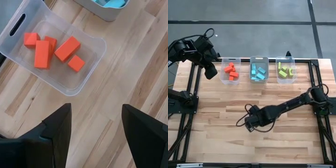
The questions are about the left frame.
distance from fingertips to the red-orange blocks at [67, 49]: 0.273 meters
